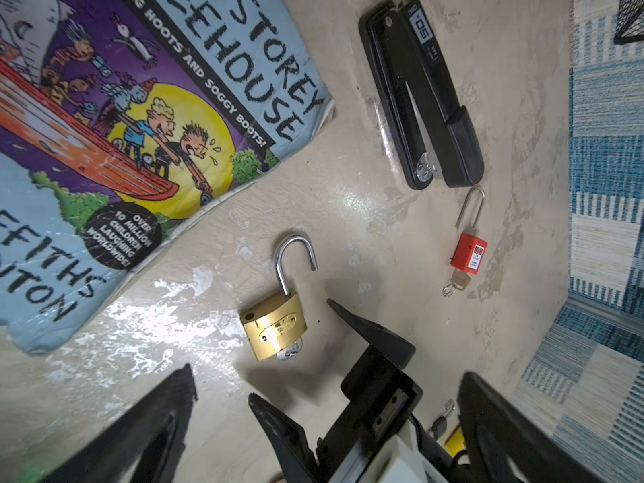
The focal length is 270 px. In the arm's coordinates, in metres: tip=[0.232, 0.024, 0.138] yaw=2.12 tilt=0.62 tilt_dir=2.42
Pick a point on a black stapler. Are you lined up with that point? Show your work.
Black stapler: at (411, 76)
Spot straight below the gripper: (221, 262)
Error right in the image ≈ 0.143 m
Error up in the image ≈ 0.124 m
Image right, in the arm's axes = (cos(yaw), sin(yaw)) = (cos(2.12), sin(2.12)) = (-0.522, 0.853)
Image up, in the arm's axes = (-sin(yaw), cos(yaw)) = (-0.853, -0.522)
Move = error right × image right + error up × image up = 0.143 × (-0.522, 0.853) + 0.124 × (-0.853, -0.522) = (-0.180, 0.057) m
New position = tip + move = (0.232, 0.024) + (-0.180, 0.057) = (0.052, 0.081) m
Distance to move = √((-0.180)² + 0.057²) = 0.189 m
Lined up (within 0.02 m)? 0.189 ≥ 0.02, so no
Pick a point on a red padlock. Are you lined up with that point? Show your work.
Red padlock: at (471, 248)
Spot straight below the gripper: (221, 262)
Error right in the image ≈ 0.307 m
Error up in the image ≈ -0.045 m, after correcting for the viewing angle (in raw pixels, the point is above the landing spot)
Image right, in the arm's axes = (cos(yaw), sin(yaw)) = (cos(2.12), sin(2.12)) = (-0.522, 0.853)
Image up, in the arm's axes = (-sin(yaw), cos(yaw)) = (-0.853, -0.522)
Move = error right × image right + error up × image up = 0.307 × (-0.522, 0.853) + (-0.045) × (-0.853, -0.522) = (-0.122, 0.285) m
New position = tip + move = (0.232, 0.024) + (-0.122, 0.285) = (0.110, 0.309) m
Distance to move = √((-0.122)² + 0.285²) = 0.310 m
Lined up (within 0.02 m)? 0.310 ≥ 0.02, so no
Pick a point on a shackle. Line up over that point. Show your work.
Shackle: at (294, 237)
Spot straight below the gripper: (221, 262)
Error right in the image ≈ 0.057 m
Error up in the image ≈ 0.009 m
Image right, in the arm's axes = (cos(yaw), sin(yaw)) = (cos(2.12), sin(2.12)) = (-0.522, 0.853)
Image up, in the arm's axes = (-sin(yaw), cos(yaw)) = (-0.853, -0.522)
Move = error right × image right + error up × image up = 0.057 × (-0.522, 0.853) + 0.009 × (-0.853, -0.522) = (-0.037, 0.044) m
New position = tip + move = (0.232, 0.024) + (-0.037, 0.044) = (0.195, 0.068) m
Distance to move = √((-0.037)² + 0.044²) = 0.057 m
Lined up before moving (within 0.02 m)? 0.057 ≥ 0.02, so no
